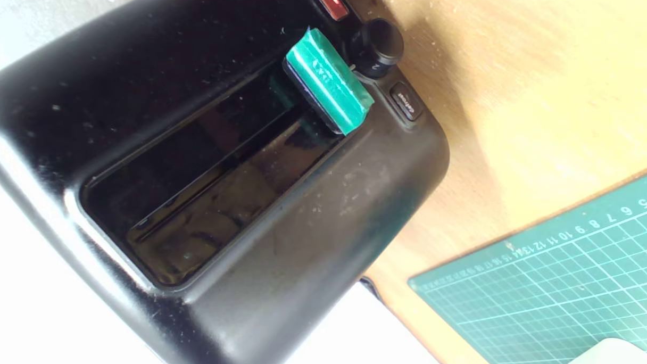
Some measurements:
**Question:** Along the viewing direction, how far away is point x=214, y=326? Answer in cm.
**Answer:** 18 cm.

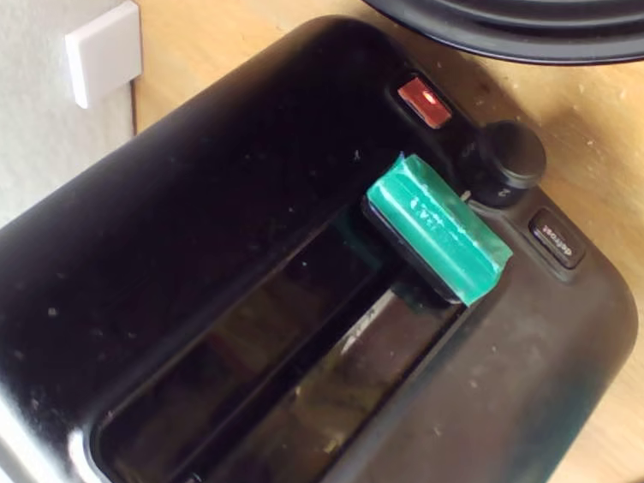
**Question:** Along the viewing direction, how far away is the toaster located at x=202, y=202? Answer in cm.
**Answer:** 22 cm.

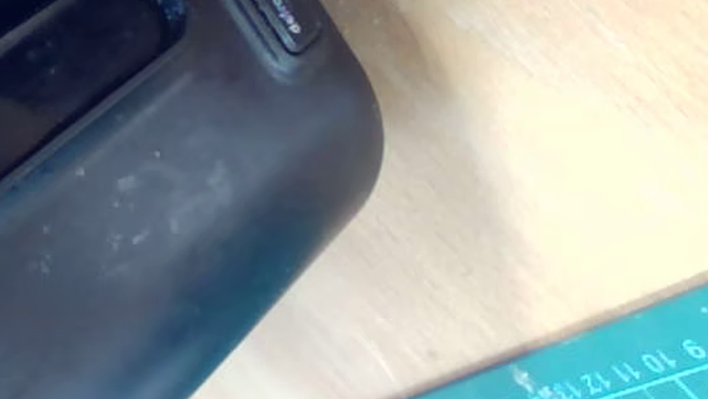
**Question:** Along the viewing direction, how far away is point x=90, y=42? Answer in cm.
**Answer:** 22 cm.

